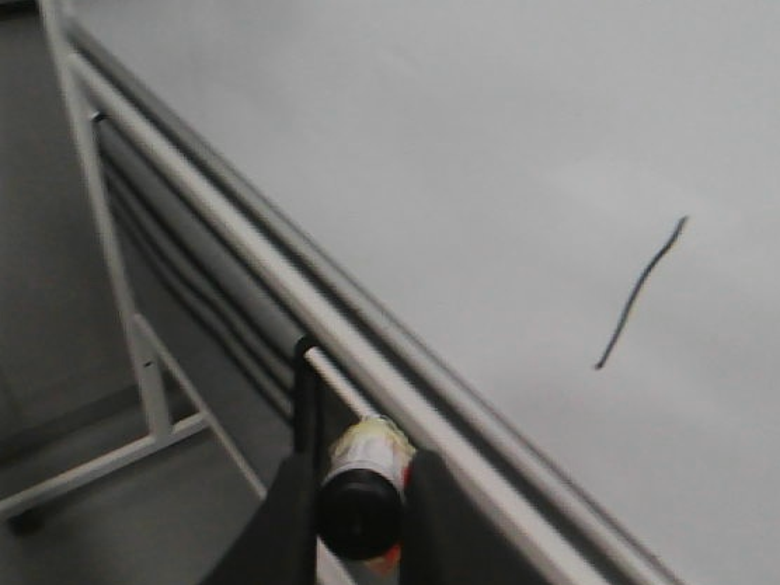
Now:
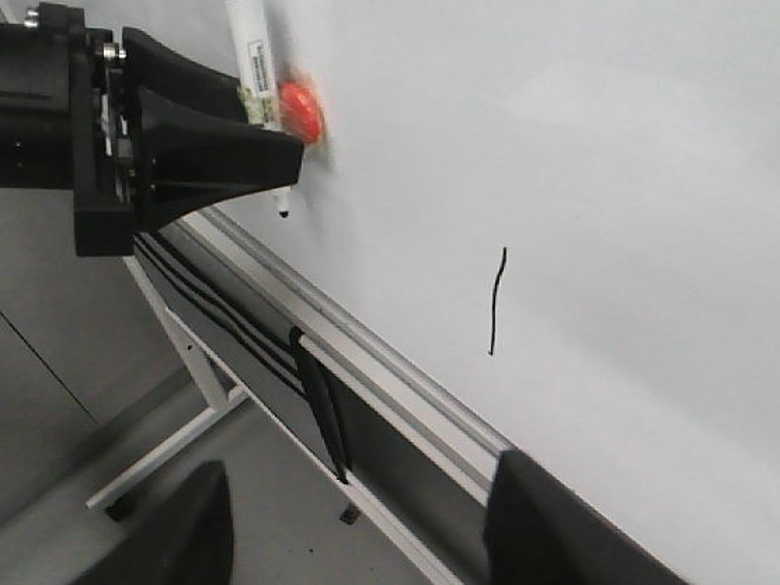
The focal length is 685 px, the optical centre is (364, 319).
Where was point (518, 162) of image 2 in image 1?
[762, 92]
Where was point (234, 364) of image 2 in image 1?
[206, 382]
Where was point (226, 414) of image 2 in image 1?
[165, 447]
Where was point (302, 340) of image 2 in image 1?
[310, 353]
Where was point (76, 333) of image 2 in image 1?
[33, 318]
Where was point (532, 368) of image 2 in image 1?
[656, 390]
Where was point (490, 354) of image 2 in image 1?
[598, 368]
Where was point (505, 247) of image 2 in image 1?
[684, 217]
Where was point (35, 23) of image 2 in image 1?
out of view
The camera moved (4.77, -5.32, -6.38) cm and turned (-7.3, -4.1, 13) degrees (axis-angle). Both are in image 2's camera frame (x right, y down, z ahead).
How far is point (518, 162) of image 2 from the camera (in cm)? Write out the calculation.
Match in image 1: (762, 92)
Lens distortion: small
Without the rotation = (762, 92) rotated by (7.3, 4.1, -13) degrees = (779, -123)
Shift in y = -123 - 162 = -285 px
Pixels from centre = -123 - 319 = -442 px
Depth = (focal length × move down - pixels from centre × move ahead) / shift = (685 × (-5.32) - (-442) × (-6.38)) / (-285) = (-3644.2 - 2819.96) / (-285) = -6464.16 / (-285) = 22.7 cm
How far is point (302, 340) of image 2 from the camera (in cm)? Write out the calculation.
Match in image 1: (310, 353)
Lens distortion: small
Without the rotation = (310, 353) rotated by (7.3, 4.1, -13) degrees = (358, 272)
Shift in y = 272 - 340 = -68 px
Pixels from centre = 272 - 319 = -47 px
Depth = (focal length × move down - pixels from centre × move ahead) / shift = (685 × (-5.32) - (-47) × (-6.38)) / (-68) = (-3644.2 - 299.86) / (-68) = -3944.06 / (-68) = 58.0 cm
